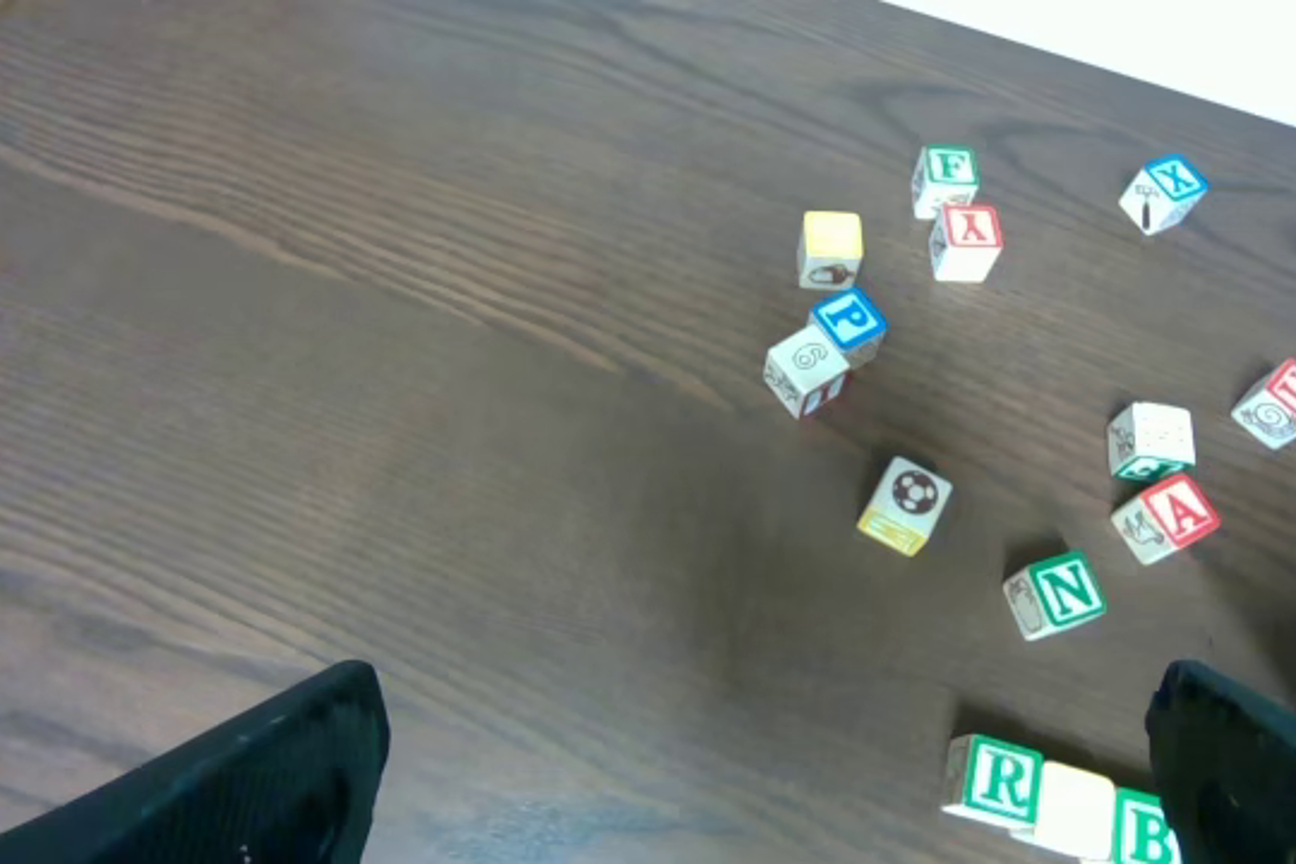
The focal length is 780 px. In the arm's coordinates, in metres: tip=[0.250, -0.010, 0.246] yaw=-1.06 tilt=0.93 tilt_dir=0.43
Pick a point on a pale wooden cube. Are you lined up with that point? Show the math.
Pale wooden cube: pixel (908, 502)
Spot straight below the gripper: (687, 790)
Offset right in the image ≈ 0.092 m
Offset up in the image ≈ 0.119 m
Image right, in the arm's axes = (cos(yaw), sin(yaw)) = (cos(-1.06), sin(-1.06)) = (0.489, -0.872)
Image up, in the arm's axes = (-sin(yaw), cos(yaw)) = (0.872, 0.489)
Move = offset right * image right + offset up * image up = 0.092 * (0.489, -0.872) + 0.119 * (0.872, 0.489) = (0.149, -0.022) m
Target = tip + move = (0.250, -0.010) + (0.149, -0.022) = (0.399, -0.032) m
Distance to move = sqrt(0.149^2 + (-0.022)^2) = 0.151 m
Lined up (within 0.02 m)? 0.151 >= 0.02, so no
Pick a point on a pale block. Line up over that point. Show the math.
Pale block: pixel (944, 178)
Spot straight below the gripper: (687, 790)
Offset right in the image ≈ 0.126 m
Offset up in the image ≈ 0.318 m
Image right, in the arm's axes = (cos(yaw), sin(yaw)) = (cos(-1.06), sin(-1.06)) = (0.489, -0.872)
Image up, in the arm's axes = (-sin(yaw), cos(yaw)) = (0.872, 0.489)
Move = offset right * image right + offset up * image up = 0.126 * (0.489, -0.872) + 0.318 * (0.872, 0.489) = (0.339, 0.046) m
Target = tip + move = (0.250, -0.010) + (0.339, 0.046) = (0.589, 0.036) m
Distance to move = sqrt(0.339^2 + 0.046^2) = 0.342 m
Lined up to begin with (within 0.02 m)? 0.342 >= 0.02, so no
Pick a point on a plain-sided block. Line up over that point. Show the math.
Plain-sided block: pixel (1148, 430)
Spot straight below the gripper: (687, 790)
Offset right in the image ≈ 0.215 m
Offset up in the image ≈ 0.164 m
Image right, in the arm's axes = (cos(yaw), sin(yaw)) = (cos(-1.06), sin(-1.06)) = (0.489, -0.872)
Image up, in the arm's axes = (-sin(yaw), cos(yaw)) = (0.872, 0.489)
Move = offset right * image right + offset up * image up = 0.215 * (0.489, -0.872) + 0.164 * (0.872, 0.489) = (0.248, -0.107) m
Target = tip + move = (0.250, -0.010) + (0.248, -0.107) = (0.498, -0.117) m
Distance to move = sqrt(0.248^2 + (-0.107)^2) = 0.270 m
Lined up to begin with (within 0.02 m)? 0.270 >= 0.02, so no
